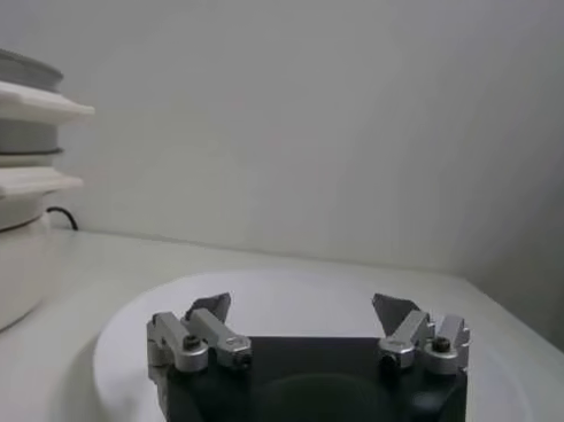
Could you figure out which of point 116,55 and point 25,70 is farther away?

point 116,55

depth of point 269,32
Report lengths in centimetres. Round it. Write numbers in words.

fifty-six centimetres

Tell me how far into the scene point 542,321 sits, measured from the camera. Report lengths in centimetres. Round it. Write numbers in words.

sixty-four centimetres

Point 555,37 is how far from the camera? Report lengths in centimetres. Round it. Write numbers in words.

fifty-five centimetres

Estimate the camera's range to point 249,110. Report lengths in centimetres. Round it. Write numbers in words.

fifty-nine centimetres

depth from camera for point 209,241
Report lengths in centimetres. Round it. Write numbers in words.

sixty-three centimetres

